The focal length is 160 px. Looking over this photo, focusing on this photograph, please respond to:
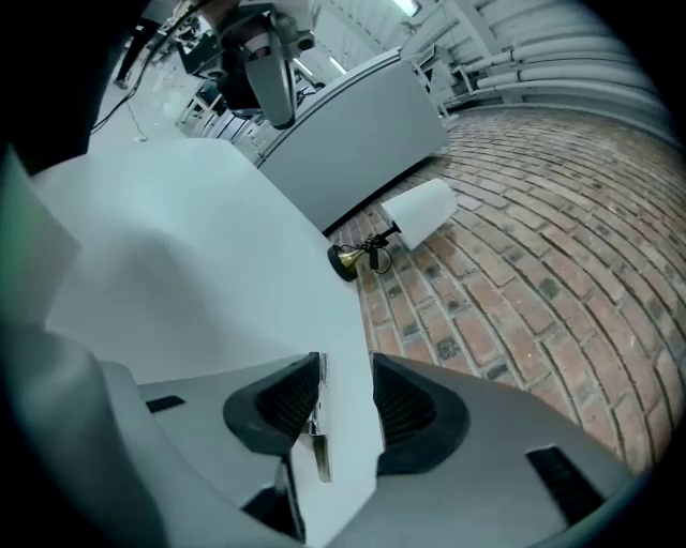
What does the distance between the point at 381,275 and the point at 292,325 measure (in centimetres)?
34.3

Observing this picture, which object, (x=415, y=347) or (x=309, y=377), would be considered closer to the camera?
(x=309, y=377)

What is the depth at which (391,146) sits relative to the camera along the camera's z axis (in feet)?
2.136

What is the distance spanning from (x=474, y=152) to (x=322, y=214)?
868mm

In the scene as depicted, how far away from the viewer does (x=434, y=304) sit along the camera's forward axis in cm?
33.6

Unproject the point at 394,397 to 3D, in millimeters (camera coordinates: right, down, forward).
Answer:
(30, 73, 80)

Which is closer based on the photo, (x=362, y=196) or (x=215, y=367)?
(x=215, y=367)

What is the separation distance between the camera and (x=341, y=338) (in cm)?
31.7

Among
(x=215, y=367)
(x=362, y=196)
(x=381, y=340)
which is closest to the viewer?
(x=215, y=367)

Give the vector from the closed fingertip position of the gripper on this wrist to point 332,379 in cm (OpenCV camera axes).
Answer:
(-1.2, 11.7, 12.9)

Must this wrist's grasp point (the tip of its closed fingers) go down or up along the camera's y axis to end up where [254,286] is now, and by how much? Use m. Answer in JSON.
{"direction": "up", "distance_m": 0.036}

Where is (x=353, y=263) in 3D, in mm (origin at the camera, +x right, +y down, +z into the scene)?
(27, -35, 504)

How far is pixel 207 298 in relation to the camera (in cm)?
15.3

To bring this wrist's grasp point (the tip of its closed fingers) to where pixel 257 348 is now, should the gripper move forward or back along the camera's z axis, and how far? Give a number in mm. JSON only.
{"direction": "forward", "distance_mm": 67}

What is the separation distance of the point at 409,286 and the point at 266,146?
850mm

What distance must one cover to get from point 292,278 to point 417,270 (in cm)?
32.7

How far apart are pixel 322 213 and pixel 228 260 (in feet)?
2.382

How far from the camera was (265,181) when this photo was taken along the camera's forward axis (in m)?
0.405

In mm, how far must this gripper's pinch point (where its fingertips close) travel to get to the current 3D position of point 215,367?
129

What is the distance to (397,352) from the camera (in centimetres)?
32.5

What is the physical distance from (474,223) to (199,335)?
61.0 centimetres

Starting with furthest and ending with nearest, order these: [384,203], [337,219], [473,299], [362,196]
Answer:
[337,219] → [362,196] → [384,203] → [473,299]

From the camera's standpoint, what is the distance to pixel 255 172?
0.385m

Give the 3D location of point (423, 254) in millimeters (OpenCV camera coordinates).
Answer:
(231, -61, 440)

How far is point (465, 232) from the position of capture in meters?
0.379

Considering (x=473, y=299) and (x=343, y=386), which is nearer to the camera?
(x=343, y=386)

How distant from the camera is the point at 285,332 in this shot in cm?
22.0
